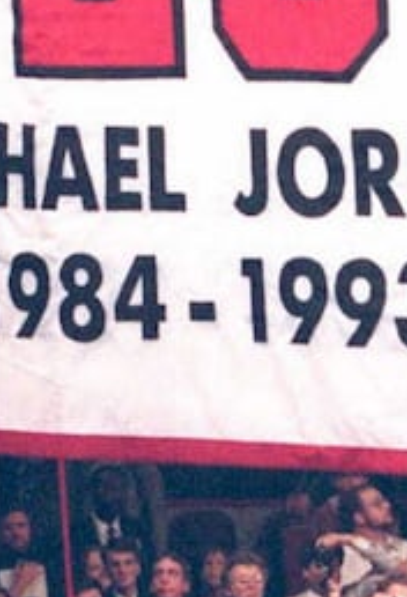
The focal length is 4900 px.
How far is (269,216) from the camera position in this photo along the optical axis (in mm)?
17327

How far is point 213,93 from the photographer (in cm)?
1735

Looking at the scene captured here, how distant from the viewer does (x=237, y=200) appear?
56.9 ft

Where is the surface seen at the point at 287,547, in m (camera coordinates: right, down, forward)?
(0.35, 1.03, 20.27)

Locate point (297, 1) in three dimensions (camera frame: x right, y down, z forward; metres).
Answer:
(0.33, -1.05, 17.41)

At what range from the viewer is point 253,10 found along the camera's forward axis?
17.4 metres

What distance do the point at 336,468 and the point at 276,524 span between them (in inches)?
125

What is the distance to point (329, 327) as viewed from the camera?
17.3 metres

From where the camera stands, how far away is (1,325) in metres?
17.2

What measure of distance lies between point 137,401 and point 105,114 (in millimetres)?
1025

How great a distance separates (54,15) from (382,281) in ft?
4.88

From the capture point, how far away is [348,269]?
17.3 meters

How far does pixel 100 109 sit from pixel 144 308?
724mm

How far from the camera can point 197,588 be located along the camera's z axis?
19682 mm

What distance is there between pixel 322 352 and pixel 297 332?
0.12m

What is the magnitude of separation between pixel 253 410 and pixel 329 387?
0.28m

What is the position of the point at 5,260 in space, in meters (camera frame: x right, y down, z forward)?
(-0.70, -0.13, 17.25)

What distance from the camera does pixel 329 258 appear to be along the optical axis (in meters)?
17.3
